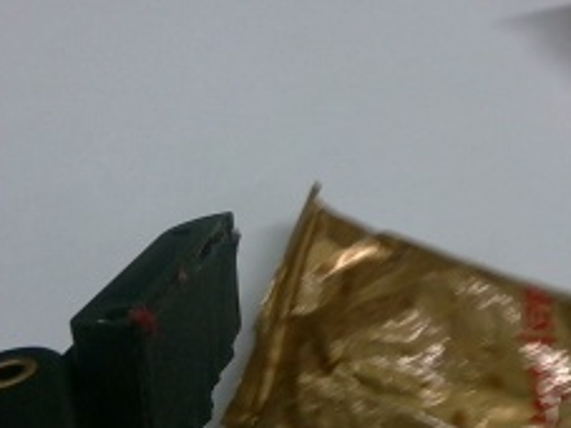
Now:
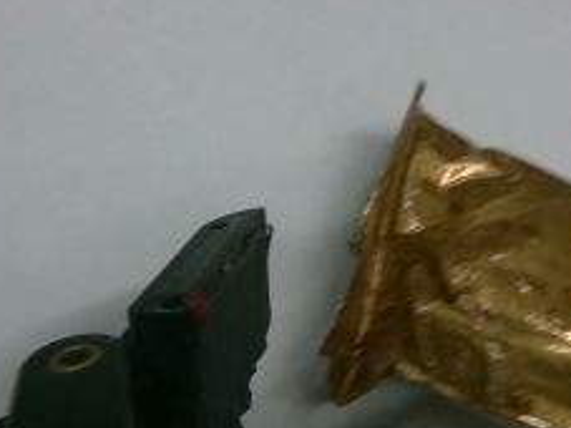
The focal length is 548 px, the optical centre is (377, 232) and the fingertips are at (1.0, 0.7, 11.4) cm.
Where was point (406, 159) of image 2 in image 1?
[304, 250]
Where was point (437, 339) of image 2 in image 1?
[313, 404]
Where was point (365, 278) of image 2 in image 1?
[265, 355]
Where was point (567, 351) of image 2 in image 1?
[427, 405]
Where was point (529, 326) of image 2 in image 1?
[394, 386]
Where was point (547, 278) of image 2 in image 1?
[414, 344]
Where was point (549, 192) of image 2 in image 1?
[427, 268]
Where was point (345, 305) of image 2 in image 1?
[243, 381]
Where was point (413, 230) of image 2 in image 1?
[308, 310]
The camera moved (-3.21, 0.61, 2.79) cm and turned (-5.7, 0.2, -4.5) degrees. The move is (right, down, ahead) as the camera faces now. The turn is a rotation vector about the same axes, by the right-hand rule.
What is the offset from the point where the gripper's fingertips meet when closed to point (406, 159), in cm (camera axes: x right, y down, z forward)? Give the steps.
Match in image 1: (304, 250)
Lens distortion: small
With the camera's turn undone = (304, 250) rotated by (5.7, -0.2, 4.5) degrees = (303, 190)
Disparity in x = 303 - 406 = -103 px
Pixels from centre = 303 - 377 = -74 px
Depth = (focal length × move right - pixels from centre × move ahead) / disparity = (548 × (-3.21) - (-74) × 2.79) / (-103) = (-1759.08 - (-206.46)) / (-103) = -1552.62 / (-103) = 15.1 cm
Right of the camera = (x - centre x) × depth / focal length = (406 - 377) × 15.1 / 548 = 0.8 cm
Down from the camera = (y - centre y) × depth / focal length = (159 - 232) × 15.1 / 548 = -2.0 cm
Offset = (right, down, depth) - fingertips = (0.8, -2.0, 15.1) - (1.0, 0.7, 11.4) = (-0.2, -2.7, 3.7) cm
Would closing now pinch that exact spot? no
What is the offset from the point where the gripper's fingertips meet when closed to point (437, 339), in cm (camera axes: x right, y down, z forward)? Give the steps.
Match in image 1: (313, 404)
Lens distortion: small
With the camera's turn undone = (313, 404) rotated by (5.7, -0.2, 4.5) degrees = (302, 340)
Disparity in x = 302 - 437 = -135 px
Pixels from centre = 302 - 377 = -75 px
Depth = (focal length × move right - pixels from centre × move ahead) / disparity = (548 × (-3.21) - (-75) × 2.79) / (-135) = (-1759.08 - (-209.25)) / (-135) = -1549.83 / (-135) = 11.5 cm
Right of the camera = (x - centre x) × depth / focal length = (437 - 377) × 11.5 / 548 = 1.3 cm
Down from the camera = (y - centre y) × depth / focal length = (339 - 232) × 11.5 / 548 = 2.2 cm
Offset = (right, down, depth) - fingertips = (1.3, 2.2, 11.5) - (1.0, 0.7, 11.4) = (0.3, 1.5, 0.1) cm
Would closing now pinch that exact spot? maybe
